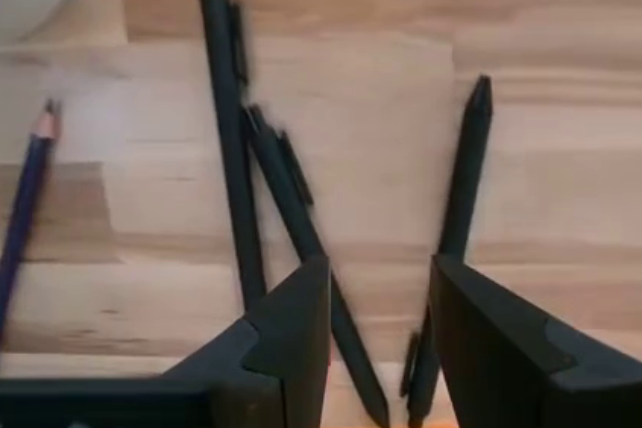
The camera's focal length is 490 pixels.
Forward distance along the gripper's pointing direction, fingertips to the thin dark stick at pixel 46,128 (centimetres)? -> approx. 9.4 centimetres
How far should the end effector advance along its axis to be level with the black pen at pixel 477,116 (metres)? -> approx. 0.077 metres
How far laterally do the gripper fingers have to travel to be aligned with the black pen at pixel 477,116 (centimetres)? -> 3.8 centimetres to the right
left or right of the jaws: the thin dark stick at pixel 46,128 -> left
